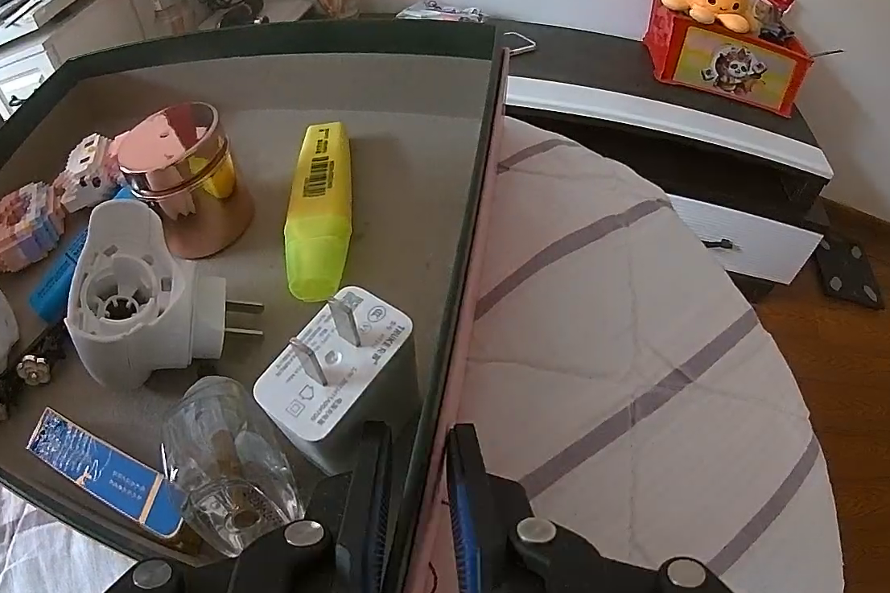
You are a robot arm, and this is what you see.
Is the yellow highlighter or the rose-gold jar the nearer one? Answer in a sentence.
In this photo, of the yellow highlighter and the rose-gold jar, the one closer to the camera is the rose-gold jar.
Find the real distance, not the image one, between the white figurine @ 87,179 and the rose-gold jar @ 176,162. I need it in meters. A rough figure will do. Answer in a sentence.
Measured point to point, the white figurine @ 87,179 and the rose-gold jar @ 176,162 are 0.09 m apart.
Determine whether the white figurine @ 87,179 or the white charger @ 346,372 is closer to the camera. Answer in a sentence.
For the white figurine @ 87,179 versus the white charger @ 346,372, closer to the camera is the white charger.
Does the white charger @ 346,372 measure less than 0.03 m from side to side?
nope
